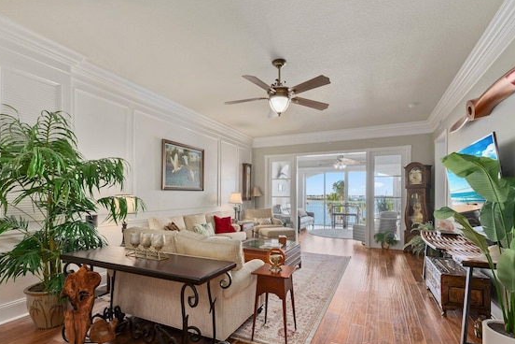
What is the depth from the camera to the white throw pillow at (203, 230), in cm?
469.5
